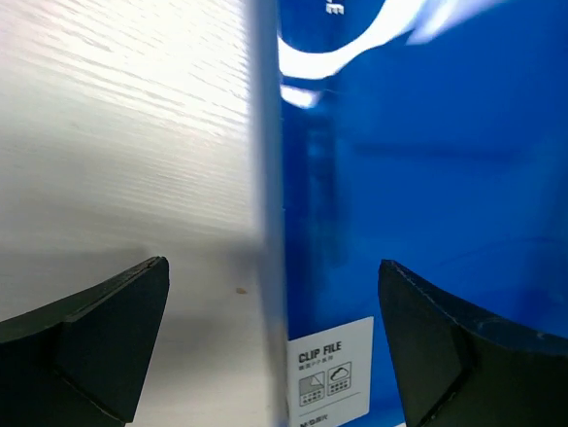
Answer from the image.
### Which is nearest the camera out of the spot at (525, 8) and the spot at (138, 309)?
the spot at (138, 309)

### Would you say the spot at (493, 217) lies more than 100 mm from where the camera is? Write 1 for yes and 0 for no.
1

### Give me the depth of the spot at (150, 165). Measure in millimetres.
161 mm

### Compare the depth of the spot at (96, 365) and the spot at (513, 30); which is closer to the camera?
the spot at (96, 365)

### Please tell me the depth of the spot at (356, 113) as seen from the camera. Measure in millimetres.
183 mm

